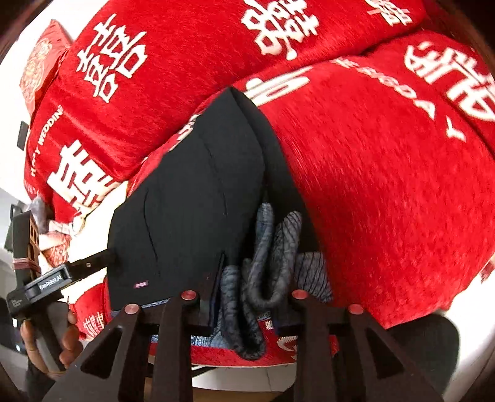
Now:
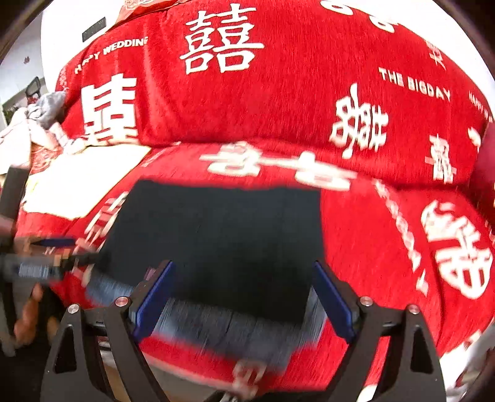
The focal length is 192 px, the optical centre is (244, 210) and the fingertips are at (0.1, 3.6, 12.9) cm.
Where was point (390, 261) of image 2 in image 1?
[399, 121]
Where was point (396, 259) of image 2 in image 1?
[404, 117]
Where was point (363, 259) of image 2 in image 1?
[363, 137]
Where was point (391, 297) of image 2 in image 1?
[425, 161]
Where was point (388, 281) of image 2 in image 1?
[410, 144]
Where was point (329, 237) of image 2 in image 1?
[308, 138]
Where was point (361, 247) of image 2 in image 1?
[354, 127]
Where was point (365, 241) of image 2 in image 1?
[355, 118]
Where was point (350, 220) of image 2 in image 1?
[324, 109]
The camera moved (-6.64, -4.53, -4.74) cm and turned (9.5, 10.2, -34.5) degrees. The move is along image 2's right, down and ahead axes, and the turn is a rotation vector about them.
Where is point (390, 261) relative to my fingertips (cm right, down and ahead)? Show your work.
In image 1: (399, 121)
Lens distortion: large, but it has little effect on this depth
Corrected for the turn = (399, 121) rotated by (-9.5, -10.2, 34.5) degrees = (359, 241)
Disparity in x = 359 − 390 = -31 px
Pixels from centre = 359 − 244 = 115 px
Depth = (focal length × move right − pixels from centre × move ahead) / disparity = (192 × (-6.64) − 115 × (-4.74)) / (-31) = (-1274.88 − (-545.1)) / (-31) = -729.78 / (-31) = 23.5 cm
Right of the camera ≈ 23.8 cm
Down from the camera ≈ 8.2 cm
From the fingertips = (right, down, depth) − fingertips = (23.8, 8.2, 23.5) − (0.1, 3.6, 12.9) = (23.7, 4.6, 10.6) cm
Between the fingers? no
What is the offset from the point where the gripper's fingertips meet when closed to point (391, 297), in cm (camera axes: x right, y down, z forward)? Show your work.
In image 1: (425, 161)
Lens distortion: too large to triangulate
Depth ≈ 18.9 cm
Right of the camera ≈ 20.8 cm
Down from the camera ≈ 12.3 cm
From the fingertips = (right, down, depth) − fingertips = (20.8, 12.3, 18.9) − (0.1, 3.6, 12.9) = (20.7, 8.7, 6.0) cm
Between the fingers? no
